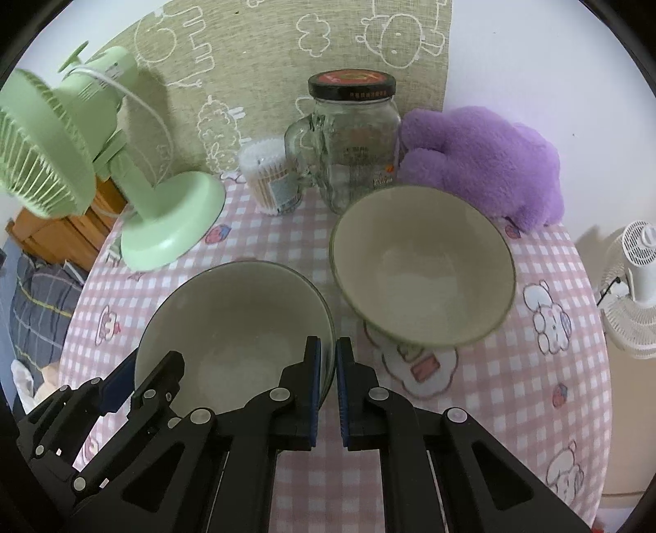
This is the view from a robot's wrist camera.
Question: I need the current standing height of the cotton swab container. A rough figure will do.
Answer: 8cm

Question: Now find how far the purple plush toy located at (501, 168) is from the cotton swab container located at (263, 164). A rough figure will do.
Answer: 24cm

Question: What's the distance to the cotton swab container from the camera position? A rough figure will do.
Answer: 21cm

